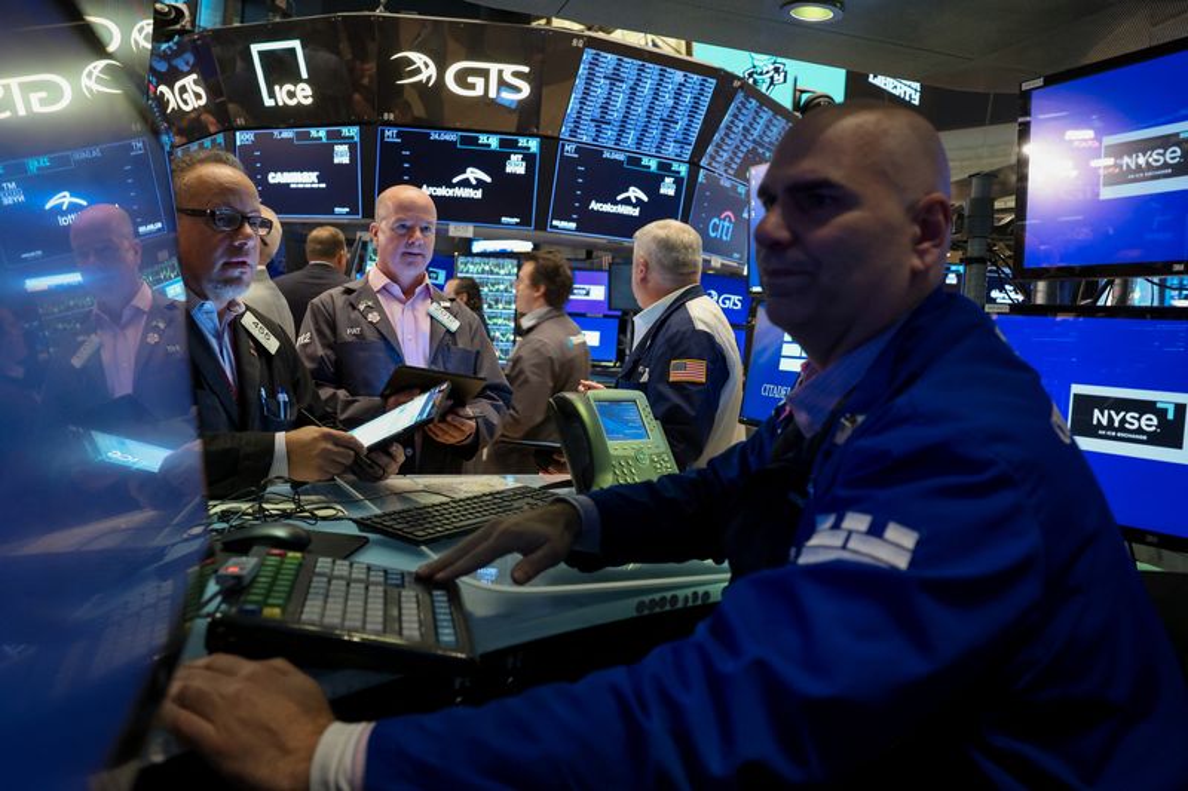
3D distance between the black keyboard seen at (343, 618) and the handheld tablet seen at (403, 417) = 2.8 ft
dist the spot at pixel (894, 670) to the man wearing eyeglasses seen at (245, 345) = 5.6 ft
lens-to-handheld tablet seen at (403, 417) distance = 7.2 ft
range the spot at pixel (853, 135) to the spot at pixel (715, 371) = 4.8 ft
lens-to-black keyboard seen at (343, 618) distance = 4.5 ft
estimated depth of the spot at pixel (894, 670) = 3.7 ft
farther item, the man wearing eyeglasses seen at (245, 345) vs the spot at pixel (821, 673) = The man wearing eyeglasses seen at (245, 345)
